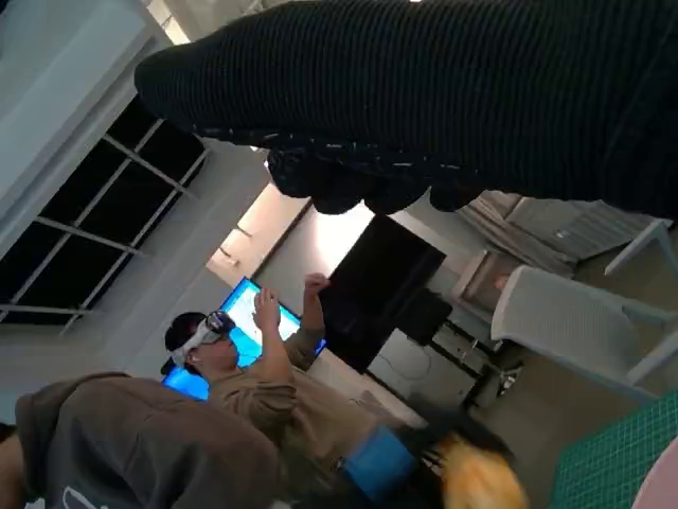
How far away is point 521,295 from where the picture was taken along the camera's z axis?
1116 mm

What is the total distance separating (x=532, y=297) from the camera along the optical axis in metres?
1.108

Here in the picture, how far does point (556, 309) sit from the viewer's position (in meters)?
1.070

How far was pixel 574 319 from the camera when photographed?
1.040 metres

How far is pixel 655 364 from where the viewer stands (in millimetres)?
707

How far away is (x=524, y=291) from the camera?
1.132 meters

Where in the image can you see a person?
(239, 372)

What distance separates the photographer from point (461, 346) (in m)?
4.387

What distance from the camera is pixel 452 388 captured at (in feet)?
14.192
